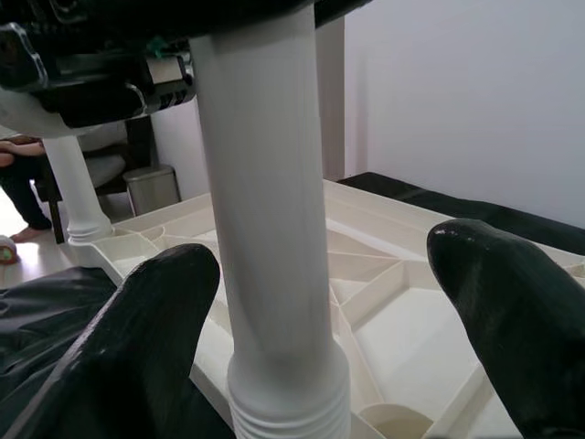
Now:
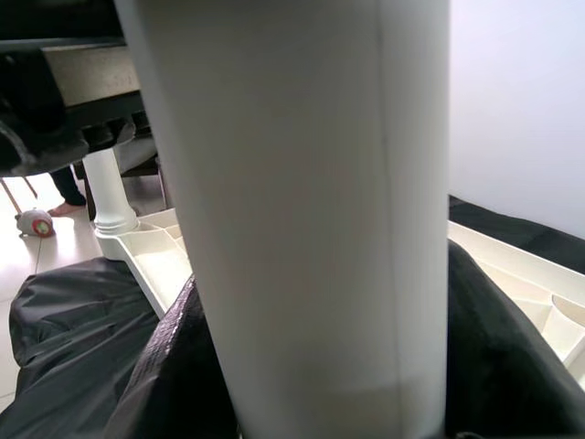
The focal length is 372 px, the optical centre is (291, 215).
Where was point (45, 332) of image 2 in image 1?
[23, 340]
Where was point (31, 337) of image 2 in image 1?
[9, 346]
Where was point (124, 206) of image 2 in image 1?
[98, 213]
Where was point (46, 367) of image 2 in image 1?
[27, 373]
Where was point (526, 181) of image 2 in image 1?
[478, 166]
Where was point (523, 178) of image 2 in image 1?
[476, 163]
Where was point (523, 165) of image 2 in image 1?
[475, 151]
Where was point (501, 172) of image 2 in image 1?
[456, 159]
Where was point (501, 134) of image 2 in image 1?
[453, 125]
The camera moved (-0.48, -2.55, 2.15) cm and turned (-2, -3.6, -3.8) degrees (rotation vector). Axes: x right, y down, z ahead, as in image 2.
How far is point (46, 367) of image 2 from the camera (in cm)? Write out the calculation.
In image 1: (27, 373)
Lens distortion: small
Without the rotation = (27, 373) rotated by (2, 3.6, 3.8) degrees = (55, 336)
Disparity in y = 336 − 367 = -31 px
Pixels from centre = 336 − 215 = 121 px
Depth = (focal length × move down − pixels from centre × move ahead) ÷ disparity = (372 × (-2.55) − 121 × 2.15) ÷ (-31) = (-948.6 − 260.15) ÷ (-31) = -1208.75 ÷ (-31) = 39.0 cm
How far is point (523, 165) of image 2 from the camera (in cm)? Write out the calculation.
In image 1: (475, 151)
Lens distortion: small
Without the rotation = (475, 151) rotated by (2, 3.6, 3.8) degrees = (511, 149)
Disparity in y = 149 − 165 = -16 px
Pixels from centre = 149 − 215 = -66 px
Depth = (focal length × move down − pixels from centre × move ahead) ÷ disparity = (372 × (-2.55) − (-66) × 2.15) ÷ (-16) = (-948.6 − (-141.9)) ÷ (-16) = -806.7 ÷ (-16) = 50.4 cm
